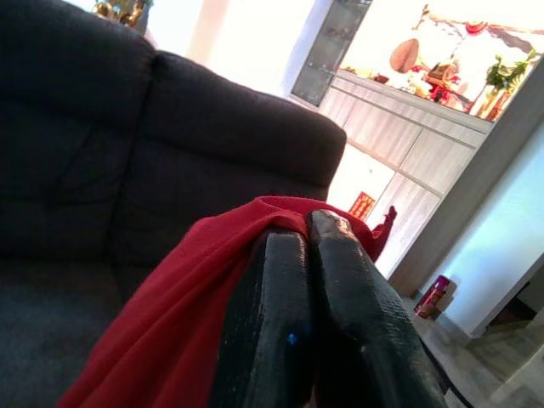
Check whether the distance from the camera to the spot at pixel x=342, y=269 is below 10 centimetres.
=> Yes.
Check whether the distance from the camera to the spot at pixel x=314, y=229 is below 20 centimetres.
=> Yes.
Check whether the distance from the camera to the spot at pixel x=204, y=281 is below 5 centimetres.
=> No.
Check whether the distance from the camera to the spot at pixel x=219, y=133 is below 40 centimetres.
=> No.
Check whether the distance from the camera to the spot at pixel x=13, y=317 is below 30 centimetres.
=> No.
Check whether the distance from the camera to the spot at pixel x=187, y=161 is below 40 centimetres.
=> No.
